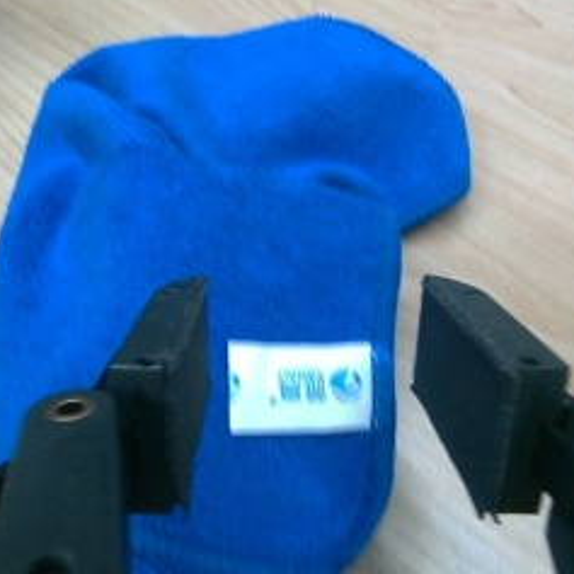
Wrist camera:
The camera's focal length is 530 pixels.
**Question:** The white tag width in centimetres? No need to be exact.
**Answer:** roughly 2 centimetres

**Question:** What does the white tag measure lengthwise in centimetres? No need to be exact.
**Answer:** roughly 3 centimetres

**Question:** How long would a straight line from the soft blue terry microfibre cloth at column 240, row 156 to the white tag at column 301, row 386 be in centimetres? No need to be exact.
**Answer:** roughly 9 centimetres

